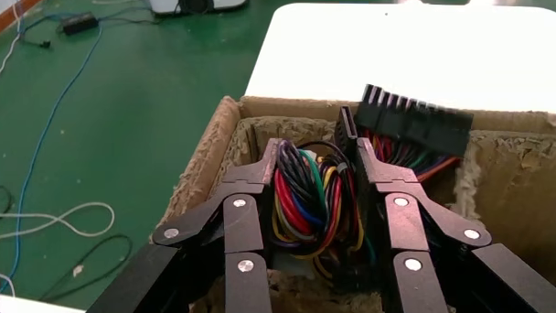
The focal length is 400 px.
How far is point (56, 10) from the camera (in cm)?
265.1
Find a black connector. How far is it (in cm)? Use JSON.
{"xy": [81, 22], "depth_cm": 242.3}
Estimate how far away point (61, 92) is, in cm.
199.8
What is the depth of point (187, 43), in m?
2.26
